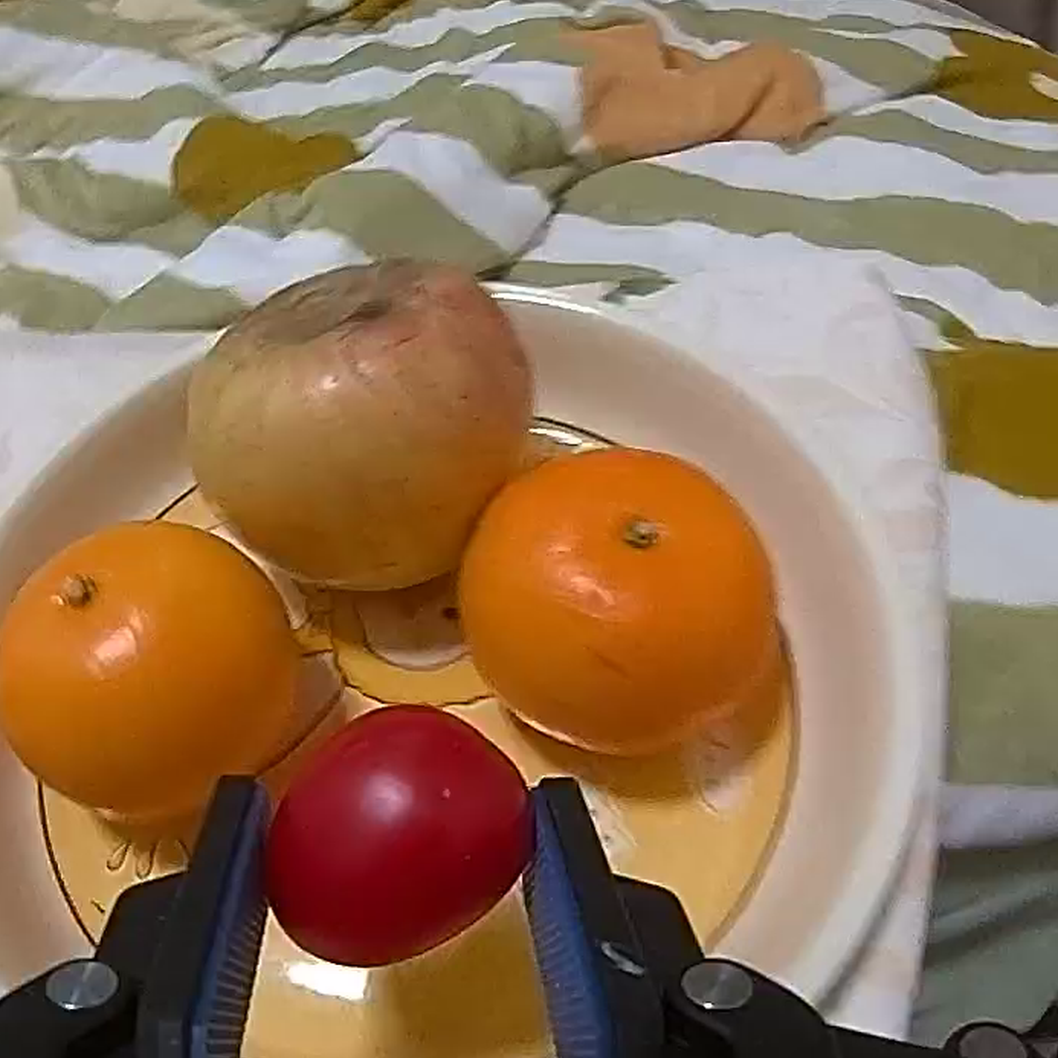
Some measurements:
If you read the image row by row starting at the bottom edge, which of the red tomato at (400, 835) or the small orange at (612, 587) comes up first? The red tomato
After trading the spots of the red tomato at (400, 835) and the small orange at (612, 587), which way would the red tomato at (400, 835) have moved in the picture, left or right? Right
